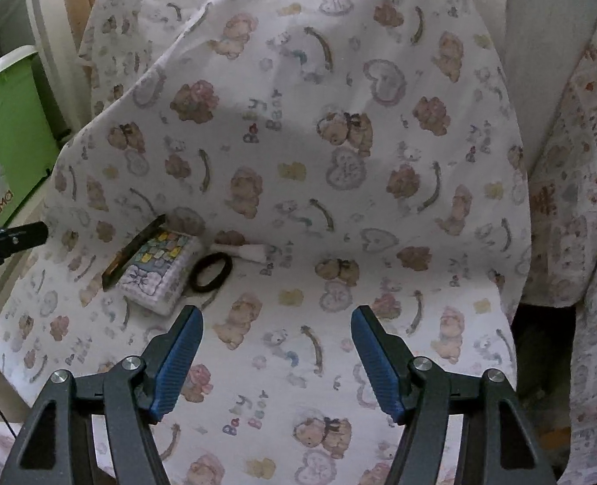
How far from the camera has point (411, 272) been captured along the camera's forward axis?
22.0 cm

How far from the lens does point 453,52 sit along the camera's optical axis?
0.15 m

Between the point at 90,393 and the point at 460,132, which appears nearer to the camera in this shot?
the point at 90,393

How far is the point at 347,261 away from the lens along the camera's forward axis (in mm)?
230

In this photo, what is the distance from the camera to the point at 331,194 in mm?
182

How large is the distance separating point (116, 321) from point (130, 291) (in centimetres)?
4.4

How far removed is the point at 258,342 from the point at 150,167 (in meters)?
0.16

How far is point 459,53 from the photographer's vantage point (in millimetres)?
148

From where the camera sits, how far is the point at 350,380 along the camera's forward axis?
0.17 metres

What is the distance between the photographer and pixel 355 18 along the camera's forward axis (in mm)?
142

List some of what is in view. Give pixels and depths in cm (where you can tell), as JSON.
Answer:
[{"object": "small white scrap", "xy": [254, 251], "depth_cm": 23.4}, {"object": "black hair ring", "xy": [211, 271]}, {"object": "small patterned tissue pack", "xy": [160, 271], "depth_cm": 19.6}]

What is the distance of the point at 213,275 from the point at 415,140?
19.5 centimetres

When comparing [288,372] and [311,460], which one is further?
[288,372]

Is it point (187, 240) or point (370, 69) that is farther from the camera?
point (187, 240)

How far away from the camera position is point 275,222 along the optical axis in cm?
21.5

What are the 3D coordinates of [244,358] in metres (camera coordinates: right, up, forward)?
(-0.038, -0.084, 0.179)

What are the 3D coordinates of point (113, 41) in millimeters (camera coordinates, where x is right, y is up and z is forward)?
(-262, 294, 238)
